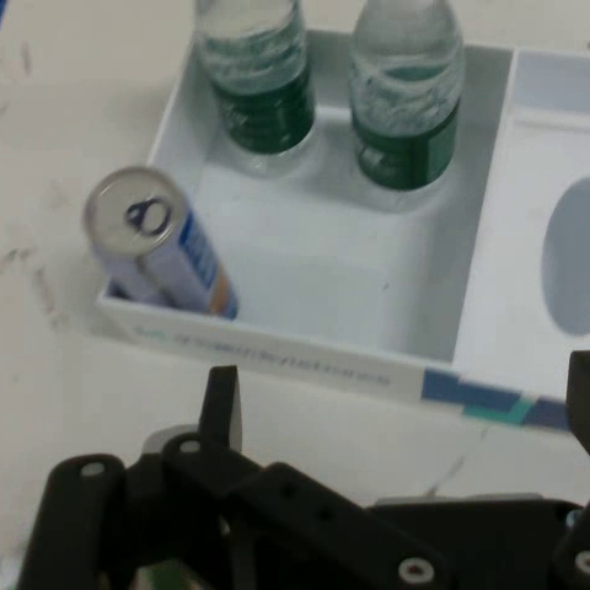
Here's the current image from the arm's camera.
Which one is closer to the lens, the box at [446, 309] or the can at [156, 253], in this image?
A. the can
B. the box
A
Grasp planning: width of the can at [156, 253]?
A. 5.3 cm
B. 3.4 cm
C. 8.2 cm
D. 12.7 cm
A
